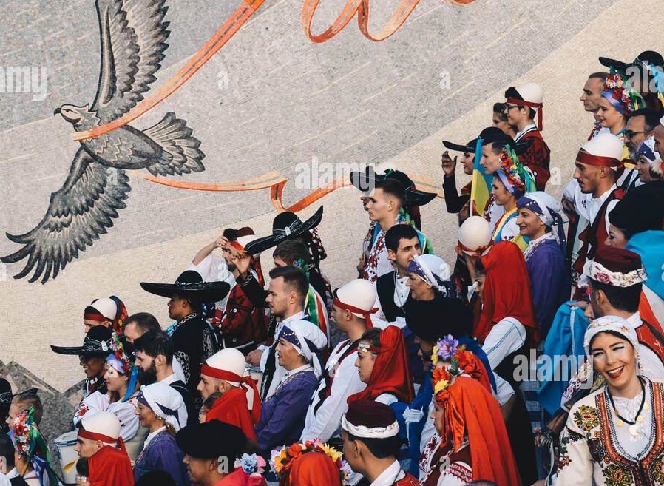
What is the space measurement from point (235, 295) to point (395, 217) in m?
1.32

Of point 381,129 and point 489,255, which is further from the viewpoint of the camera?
point 381,129

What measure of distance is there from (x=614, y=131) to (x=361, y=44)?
3.81 meters

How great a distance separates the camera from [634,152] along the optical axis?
7.93 meters

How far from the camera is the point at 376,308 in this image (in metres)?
7.09

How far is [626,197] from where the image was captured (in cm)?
629

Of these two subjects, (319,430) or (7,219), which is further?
(7,219)

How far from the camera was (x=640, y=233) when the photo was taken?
6.21m

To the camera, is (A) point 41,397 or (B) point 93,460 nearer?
(B) point 93,460

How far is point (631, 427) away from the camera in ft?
14.8

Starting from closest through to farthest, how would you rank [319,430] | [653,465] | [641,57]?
1. [653,465]
2. [319,430]
3. [641,57]

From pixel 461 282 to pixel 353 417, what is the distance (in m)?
3.08

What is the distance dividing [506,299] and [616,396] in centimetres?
210

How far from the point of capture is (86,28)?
39.2 ft

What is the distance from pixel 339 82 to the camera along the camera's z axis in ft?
37.7

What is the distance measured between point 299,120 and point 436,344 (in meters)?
6.38

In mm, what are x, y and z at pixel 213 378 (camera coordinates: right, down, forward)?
(-715, 814, 6695)

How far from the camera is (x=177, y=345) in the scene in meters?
7.65

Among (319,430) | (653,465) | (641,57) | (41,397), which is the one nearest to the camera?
(653,465)

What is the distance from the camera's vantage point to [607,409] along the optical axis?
454 cm

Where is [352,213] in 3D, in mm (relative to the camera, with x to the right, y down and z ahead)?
(204, -297, 11089)

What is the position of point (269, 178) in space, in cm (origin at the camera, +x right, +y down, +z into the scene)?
(-66, -68, 1163)

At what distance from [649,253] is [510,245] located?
0.93 meters
